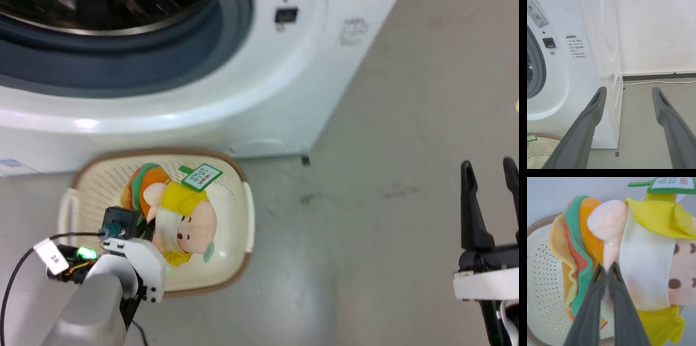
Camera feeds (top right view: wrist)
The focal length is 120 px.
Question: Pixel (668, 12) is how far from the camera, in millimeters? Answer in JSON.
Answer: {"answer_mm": 600}

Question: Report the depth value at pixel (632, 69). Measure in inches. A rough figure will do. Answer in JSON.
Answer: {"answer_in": 34}

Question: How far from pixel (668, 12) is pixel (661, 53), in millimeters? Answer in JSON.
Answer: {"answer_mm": 239}

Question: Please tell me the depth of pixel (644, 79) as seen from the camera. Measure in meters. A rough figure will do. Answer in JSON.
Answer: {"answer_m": 0.88}

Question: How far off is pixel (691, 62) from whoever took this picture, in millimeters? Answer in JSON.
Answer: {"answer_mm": 741}

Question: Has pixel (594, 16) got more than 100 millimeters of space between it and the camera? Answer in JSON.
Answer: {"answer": true}

